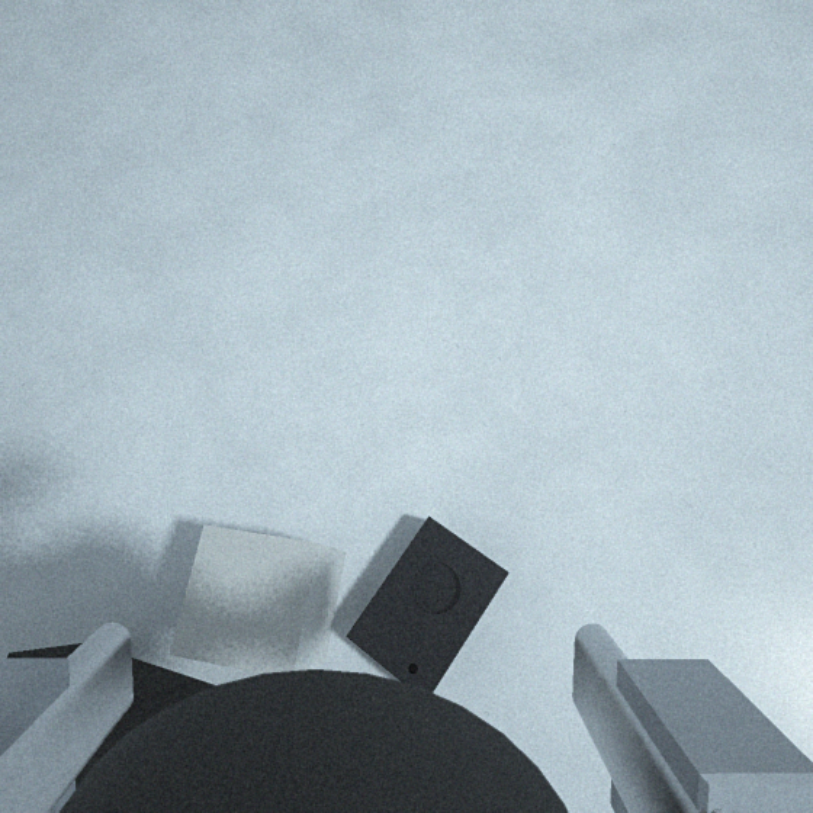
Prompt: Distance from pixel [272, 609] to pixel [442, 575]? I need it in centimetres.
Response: 8.4 centimeters

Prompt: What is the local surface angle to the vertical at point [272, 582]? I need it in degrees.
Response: 90°

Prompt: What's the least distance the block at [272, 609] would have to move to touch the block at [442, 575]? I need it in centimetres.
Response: 1.2 centimeters

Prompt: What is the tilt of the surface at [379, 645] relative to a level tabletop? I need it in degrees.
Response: 0°

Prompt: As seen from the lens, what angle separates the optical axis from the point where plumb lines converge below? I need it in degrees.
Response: 20°

